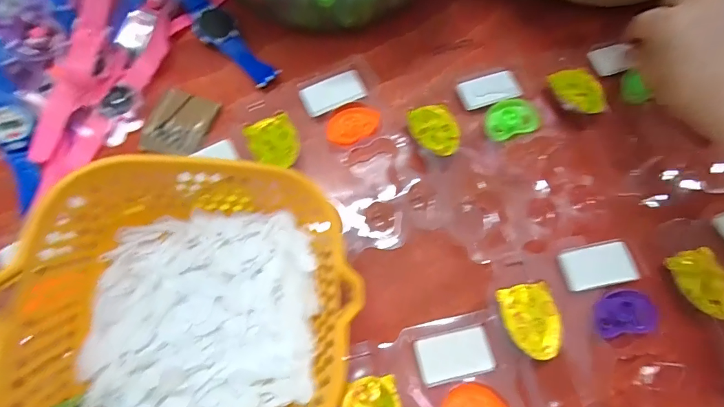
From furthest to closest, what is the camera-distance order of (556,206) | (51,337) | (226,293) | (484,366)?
(556,206) > (484,366) > (226,293) > (51,337)

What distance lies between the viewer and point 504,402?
26.9 centimetres

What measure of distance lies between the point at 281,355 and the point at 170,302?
0.246ft

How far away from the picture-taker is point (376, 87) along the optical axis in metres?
0.356

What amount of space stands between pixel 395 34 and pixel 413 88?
7.2 cm

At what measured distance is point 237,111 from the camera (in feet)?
1.127

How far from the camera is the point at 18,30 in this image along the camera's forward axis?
1.097 ft

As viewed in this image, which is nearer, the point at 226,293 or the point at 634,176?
the point at 226,293

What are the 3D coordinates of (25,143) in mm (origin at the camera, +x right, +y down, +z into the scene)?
(-284, -51, 327)

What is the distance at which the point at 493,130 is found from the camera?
34.3 cm

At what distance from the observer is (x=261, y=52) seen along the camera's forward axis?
37.4cm

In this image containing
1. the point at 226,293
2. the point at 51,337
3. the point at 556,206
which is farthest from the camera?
the point at 556,206

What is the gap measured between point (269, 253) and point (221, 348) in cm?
6.3

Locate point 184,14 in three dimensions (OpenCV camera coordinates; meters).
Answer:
(-0.172, -0.183, 0.374)

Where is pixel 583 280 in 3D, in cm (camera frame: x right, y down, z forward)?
(17.0, 5.9, 29.6)

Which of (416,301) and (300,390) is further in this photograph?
(416,301)

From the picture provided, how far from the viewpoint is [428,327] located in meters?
0.290

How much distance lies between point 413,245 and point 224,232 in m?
0.145

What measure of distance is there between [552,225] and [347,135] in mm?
185

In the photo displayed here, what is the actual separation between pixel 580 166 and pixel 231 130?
0.989ft

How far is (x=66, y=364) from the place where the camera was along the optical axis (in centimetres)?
20.5

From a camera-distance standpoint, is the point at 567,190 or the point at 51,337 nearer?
the point at 51,337

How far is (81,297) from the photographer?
0.219 m
